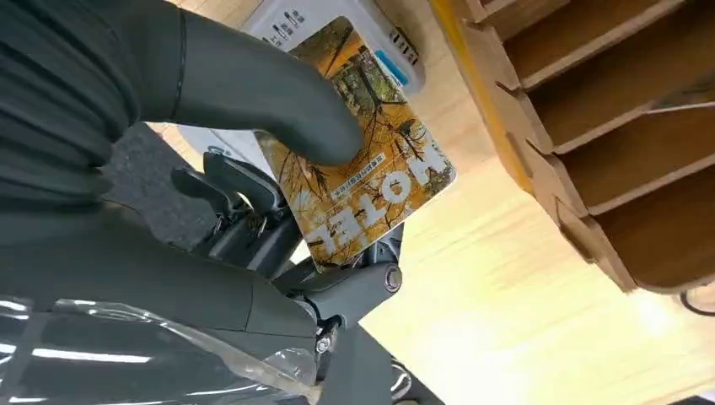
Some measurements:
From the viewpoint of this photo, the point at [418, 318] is 13 in away.
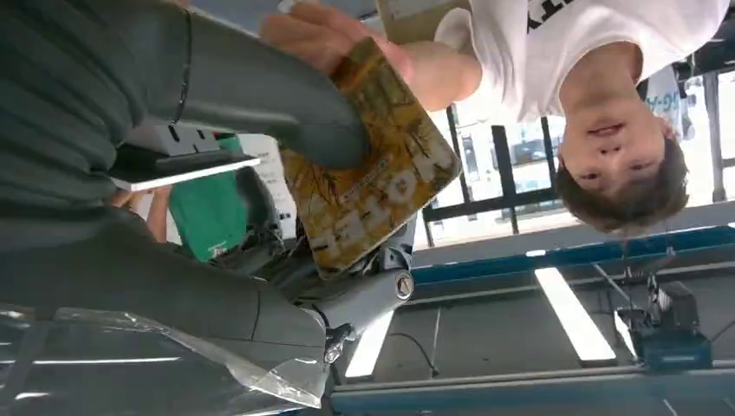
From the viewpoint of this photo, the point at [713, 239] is 116 in away.
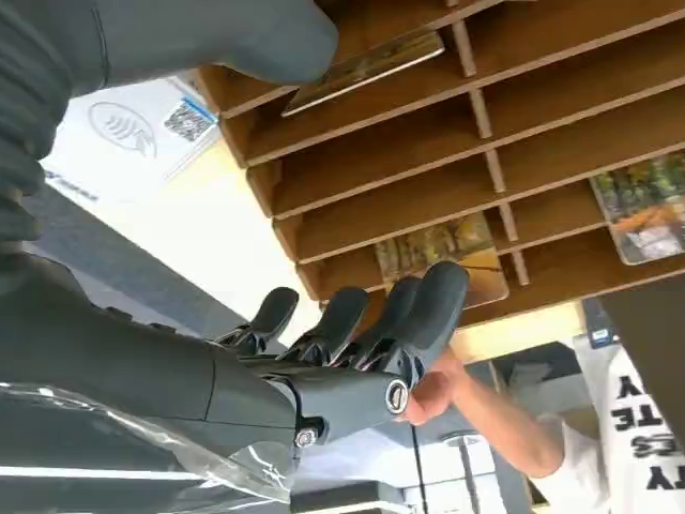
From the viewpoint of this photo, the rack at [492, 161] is 8 in away.
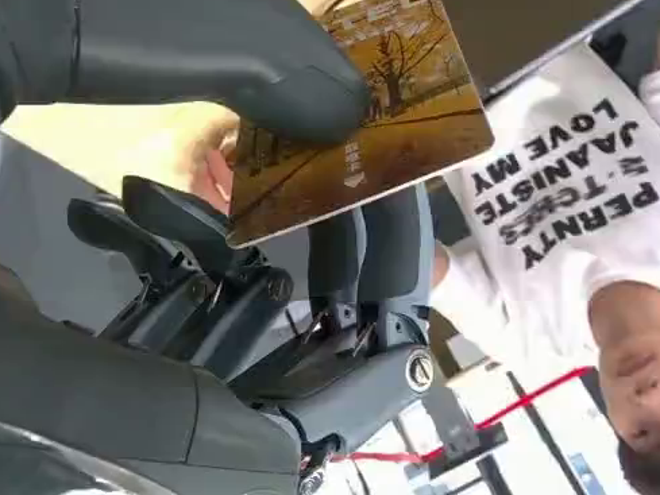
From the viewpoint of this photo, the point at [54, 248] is 51 in away.
